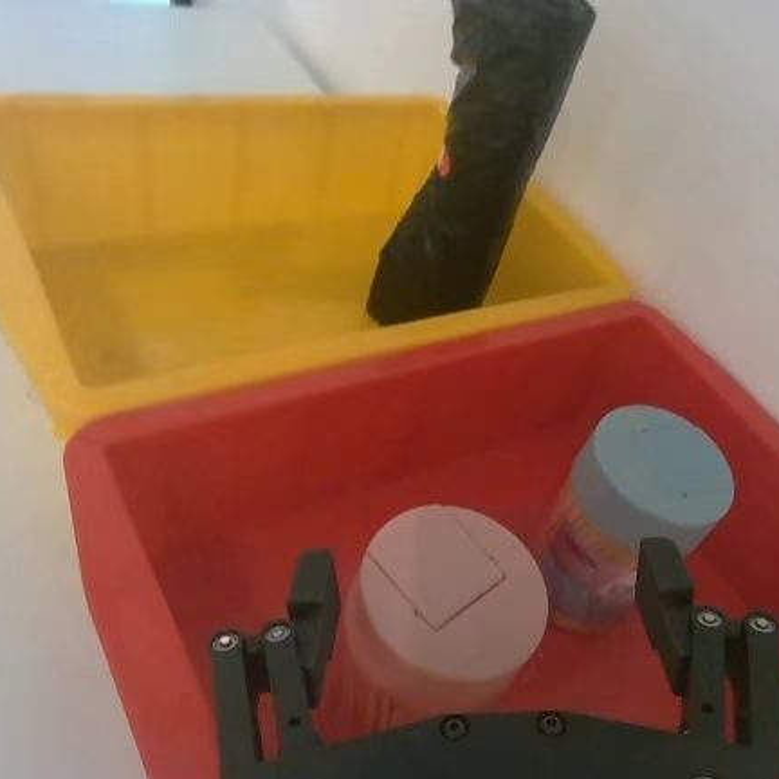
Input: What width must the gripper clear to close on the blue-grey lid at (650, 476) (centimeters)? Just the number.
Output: 4.5
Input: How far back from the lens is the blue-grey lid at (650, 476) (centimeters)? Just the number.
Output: 22.1
